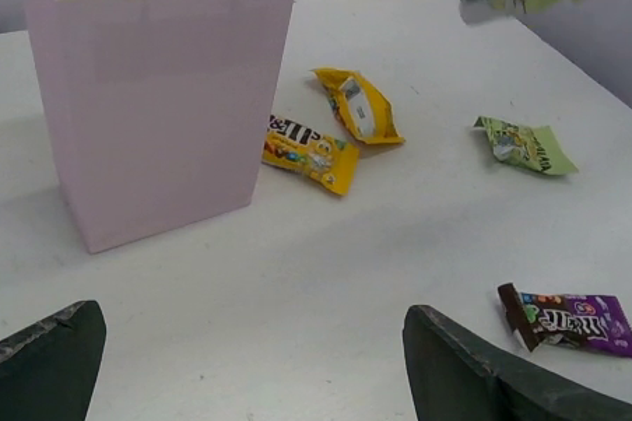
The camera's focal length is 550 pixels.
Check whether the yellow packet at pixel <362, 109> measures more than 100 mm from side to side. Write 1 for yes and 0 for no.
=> 0
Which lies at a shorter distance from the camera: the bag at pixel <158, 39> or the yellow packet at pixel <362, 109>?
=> bag
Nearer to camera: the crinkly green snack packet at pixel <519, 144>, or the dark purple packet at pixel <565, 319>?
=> dark purple packet
